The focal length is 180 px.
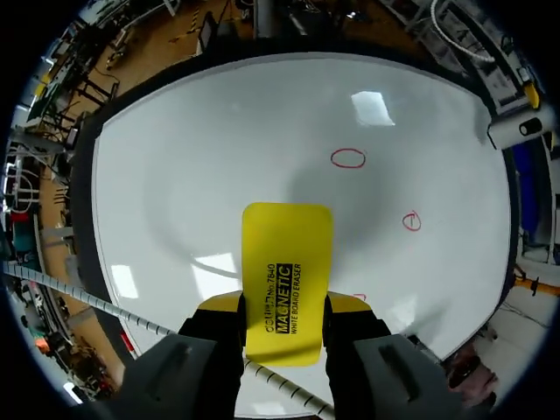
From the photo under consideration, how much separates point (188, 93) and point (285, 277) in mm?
242

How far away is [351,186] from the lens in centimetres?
18.1

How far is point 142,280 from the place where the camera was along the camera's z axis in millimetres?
178

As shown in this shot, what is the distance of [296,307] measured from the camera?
87mm

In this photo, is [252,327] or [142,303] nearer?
[252,327]

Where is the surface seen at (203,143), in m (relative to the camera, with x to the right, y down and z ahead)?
(-0.089, -0.078, 0.178)

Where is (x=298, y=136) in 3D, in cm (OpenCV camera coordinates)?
(1.5, -8.1, 18.0)

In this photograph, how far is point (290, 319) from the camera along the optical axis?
87mm

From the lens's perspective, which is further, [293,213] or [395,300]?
[395,300]

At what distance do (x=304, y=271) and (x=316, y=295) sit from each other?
15mm

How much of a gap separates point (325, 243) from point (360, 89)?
0.682 ft

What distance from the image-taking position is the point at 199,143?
17.8 cm

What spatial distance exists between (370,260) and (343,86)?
0.21m

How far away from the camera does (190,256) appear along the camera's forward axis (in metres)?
0.18

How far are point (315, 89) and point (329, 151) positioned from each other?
0.08 m

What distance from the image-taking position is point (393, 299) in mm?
183

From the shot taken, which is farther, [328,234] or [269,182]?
[269,182]

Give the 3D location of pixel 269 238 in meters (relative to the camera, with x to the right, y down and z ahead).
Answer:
(-0.008, 0.012, 0.089)

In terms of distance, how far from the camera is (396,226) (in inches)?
7.17

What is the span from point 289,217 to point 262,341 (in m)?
0.07

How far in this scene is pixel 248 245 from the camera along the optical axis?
8.8 cm
